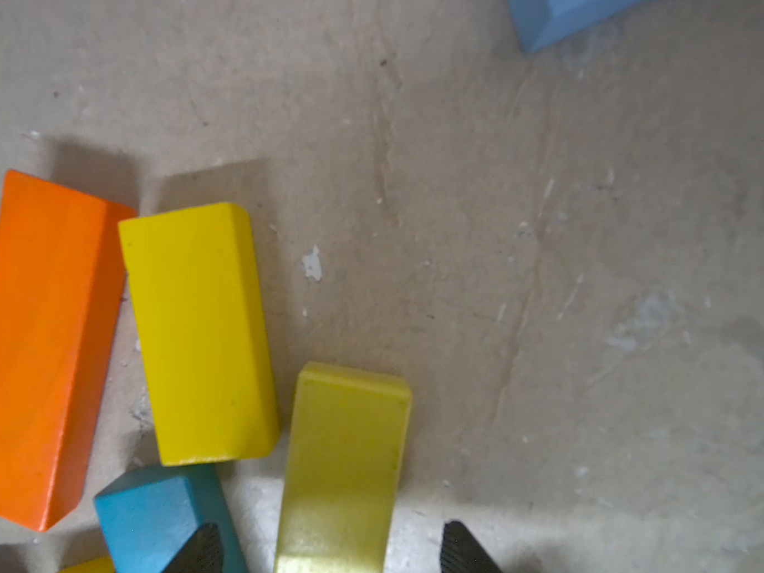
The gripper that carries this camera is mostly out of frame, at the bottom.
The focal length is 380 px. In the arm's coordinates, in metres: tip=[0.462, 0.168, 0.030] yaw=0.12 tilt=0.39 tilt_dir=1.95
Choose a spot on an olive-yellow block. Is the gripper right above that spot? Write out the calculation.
Olive-yellow block: at (345, 450)
Going straight down, the gripper lands at: (330, 536)
Error right in the picture ≈ 0.005 m
Error up in the picture ≈ 0.023 m
Picture right, in the arm's axes = (cos(yaw), sin(yaw)) = (cos(0.12), sin(0.12)) = (0.993, 0.120)
Picture up, in the arm's axes = (-sin(yaw), cos(yaw)) = (-0.120, 0.993)
Move = error right * picture right + error up * picture up = 0.005 * (0.993, 0.120) + 0.023 * (-0.120, 0.993) = (0.002, 0.023) m
New position = tip + move = (0.462, 0.168) + (0.002, 0.023) = (0.464, 0.191) m
Distance to move = sqrt(0.002^2 + 0.023^2) = 0.023 m
Lined up (within 0.02 m)? 0.023 >= 0.02, so no
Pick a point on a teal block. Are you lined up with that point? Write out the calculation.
Teal block: at (154, 519)
Going straight down, the gripper lands at: (330, 536)
Error right in the picture ≈ -0.047 m
Error up in the picture ≈ 0.003 m
Picture right, in the arm's axes = (cos(yaw), sin(yaw)) = (cos(0.12), sin(0.12)) = (0.993, 0.120)
Picture up, in the arm's axes = (-sin(yaw), cos(yaw)) = (-0.120, 0.993)
Move = error right * picture right + error up * picture up = -0.047 * (0.993, 0.120) + 0.003 * (-0.120, 0.993) = (-0.047, -0.003) m
New position = tip + move = (0.462, 0.168) + (-0.047, -0.003) = (0.415, 0.165) m
Distance to move = sqrt((-0.047)^2 + (-0.003)^2) = 0.047 m
Lined up (within 0.02 m)? 0.047 >= 0.02, so no
